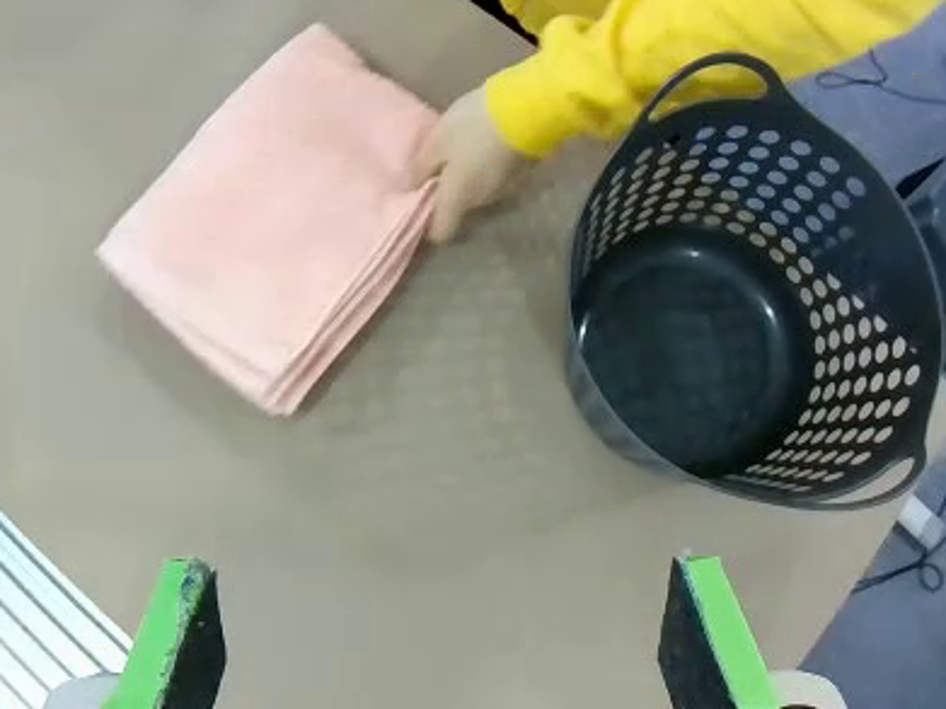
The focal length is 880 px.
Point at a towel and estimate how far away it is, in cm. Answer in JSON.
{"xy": [277, 233], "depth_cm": 64.3}
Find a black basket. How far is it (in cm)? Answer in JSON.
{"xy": [756, 306], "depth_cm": 68.5}
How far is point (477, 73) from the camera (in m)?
0.731
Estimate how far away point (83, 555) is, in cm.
66.5
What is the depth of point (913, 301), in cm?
51.5
